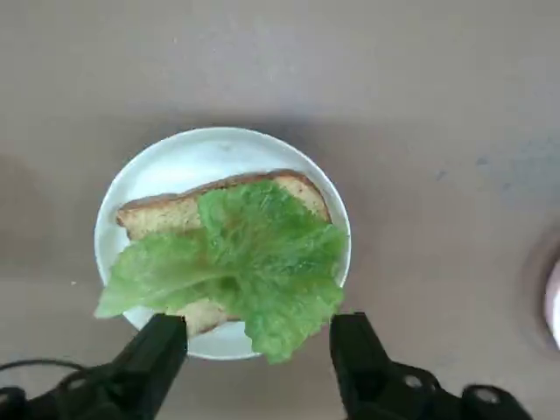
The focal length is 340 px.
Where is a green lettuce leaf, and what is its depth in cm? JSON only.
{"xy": [263, 257], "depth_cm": 22.7}
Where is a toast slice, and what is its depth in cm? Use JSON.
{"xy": [166, 212], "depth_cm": 23.1}
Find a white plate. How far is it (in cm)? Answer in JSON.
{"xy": [193, 157], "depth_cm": 23.9}
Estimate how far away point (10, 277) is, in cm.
26.3
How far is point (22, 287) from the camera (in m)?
0.27
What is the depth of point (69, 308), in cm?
27.4
